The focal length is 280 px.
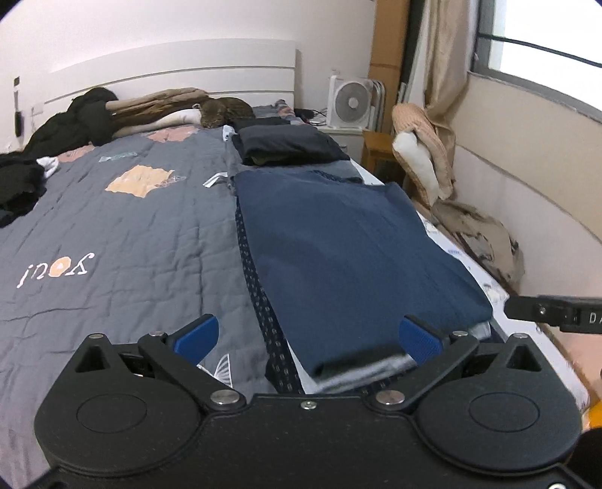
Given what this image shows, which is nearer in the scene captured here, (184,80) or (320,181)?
(320,181)

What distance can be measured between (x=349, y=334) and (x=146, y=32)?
74.39 inches

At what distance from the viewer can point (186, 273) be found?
1.353 feet

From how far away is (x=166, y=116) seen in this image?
119.2cm

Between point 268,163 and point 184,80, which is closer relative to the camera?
point 268,163

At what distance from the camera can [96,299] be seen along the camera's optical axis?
345mm

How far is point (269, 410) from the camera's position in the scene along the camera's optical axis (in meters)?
0.06

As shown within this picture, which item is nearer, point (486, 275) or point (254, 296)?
point (254, 296)

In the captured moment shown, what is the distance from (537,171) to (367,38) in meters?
1.43

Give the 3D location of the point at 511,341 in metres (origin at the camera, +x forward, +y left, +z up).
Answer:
(0.079, -0.074, -0.034)

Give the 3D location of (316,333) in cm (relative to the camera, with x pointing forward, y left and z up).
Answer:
(24.0, -0.7, -7.4)

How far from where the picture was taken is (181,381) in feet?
0.22

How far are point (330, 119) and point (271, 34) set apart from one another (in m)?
0.69

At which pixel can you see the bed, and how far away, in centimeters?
[124,241], 47.0 centimeters

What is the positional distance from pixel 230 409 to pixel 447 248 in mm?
639

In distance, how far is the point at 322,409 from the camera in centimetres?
6.1

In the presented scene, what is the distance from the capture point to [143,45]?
1122mm

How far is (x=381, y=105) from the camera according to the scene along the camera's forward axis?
5.076ft

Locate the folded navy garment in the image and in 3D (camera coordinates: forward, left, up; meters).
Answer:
(350, 256), at (0.310, -0.046, -0.008)
